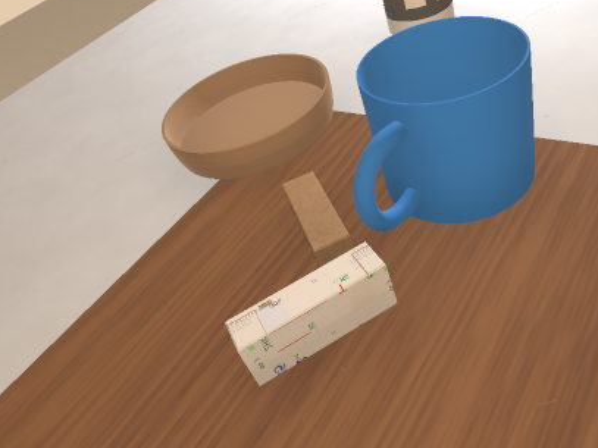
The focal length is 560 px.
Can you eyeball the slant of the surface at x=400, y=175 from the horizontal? ~89 degrees
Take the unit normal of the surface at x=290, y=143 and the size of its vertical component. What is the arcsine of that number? ~8 degrees
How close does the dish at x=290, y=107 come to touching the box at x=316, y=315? ~12.8 cm
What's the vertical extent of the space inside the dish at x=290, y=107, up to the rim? ~2.3 cm
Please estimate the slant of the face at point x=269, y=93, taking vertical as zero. ~90 degrees
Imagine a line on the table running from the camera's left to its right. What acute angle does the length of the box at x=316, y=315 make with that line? ~24 degrees
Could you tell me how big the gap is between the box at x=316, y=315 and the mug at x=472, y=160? ~0.8 cm
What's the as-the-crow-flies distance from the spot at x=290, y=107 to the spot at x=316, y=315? ~22.2 cm
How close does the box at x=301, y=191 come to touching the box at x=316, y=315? ~1.9 cm
